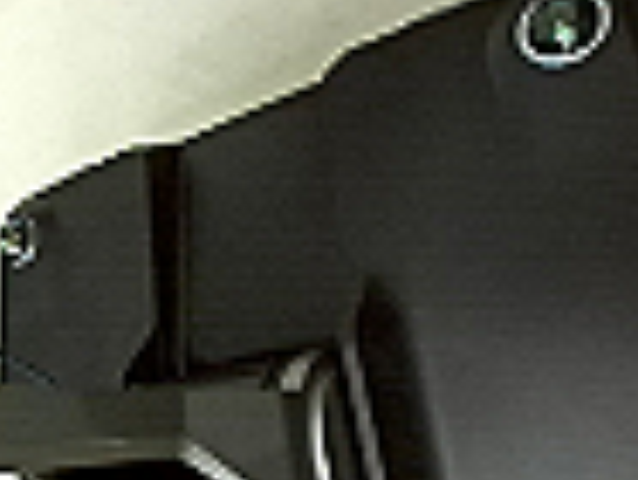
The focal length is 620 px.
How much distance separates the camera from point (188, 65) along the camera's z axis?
903mm

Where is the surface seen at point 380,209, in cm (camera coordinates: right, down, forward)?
(4.3, -2.2, 45.0)

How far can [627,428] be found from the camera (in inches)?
14.54

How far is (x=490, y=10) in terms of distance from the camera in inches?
17.62

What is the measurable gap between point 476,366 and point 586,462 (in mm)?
80

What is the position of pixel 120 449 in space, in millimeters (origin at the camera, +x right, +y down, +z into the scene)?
(-92, 97, 278)

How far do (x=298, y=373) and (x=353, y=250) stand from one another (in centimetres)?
10.6

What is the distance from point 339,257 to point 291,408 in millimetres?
156

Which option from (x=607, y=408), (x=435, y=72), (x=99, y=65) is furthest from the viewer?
(x=99, y=65)

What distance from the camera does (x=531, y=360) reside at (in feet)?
1.30

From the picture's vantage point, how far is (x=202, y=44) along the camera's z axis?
89.5 centimetres

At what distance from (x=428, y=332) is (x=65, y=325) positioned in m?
0.36

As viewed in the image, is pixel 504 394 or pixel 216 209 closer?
pixel 504 394

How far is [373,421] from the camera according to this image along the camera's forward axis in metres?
0.40

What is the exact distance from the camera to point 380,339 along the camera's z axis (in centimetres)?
42.7

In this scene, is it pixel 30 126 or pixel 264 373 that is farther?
pixel 30 126

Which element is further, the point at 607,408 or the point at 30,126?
the point at 30,126

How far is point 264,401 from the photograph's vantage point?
13.87 inches

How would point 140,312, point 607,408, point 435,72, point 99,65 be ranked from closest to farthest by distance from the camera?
point 607,408, point 435,72, point 140,312, point 99,65

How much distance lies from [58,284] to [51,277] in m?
0.01

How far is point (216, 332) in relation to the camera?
1.765ft

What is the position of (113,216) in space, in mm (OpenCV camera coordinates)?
(-201, -24, 589)

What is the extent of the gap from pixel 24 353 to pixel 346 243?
375mm
